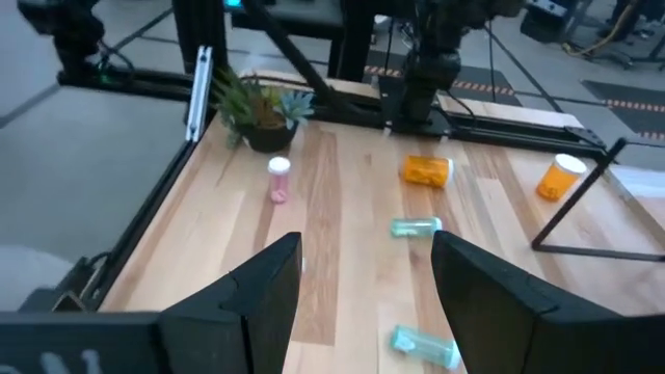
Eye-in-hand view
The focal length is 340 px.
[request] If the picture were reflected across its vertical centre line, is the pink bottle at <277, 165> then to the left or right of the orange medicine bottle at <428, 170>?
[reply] right
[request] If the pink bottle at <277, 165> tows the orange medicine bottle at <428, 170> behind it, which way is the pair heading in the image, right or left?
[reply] left
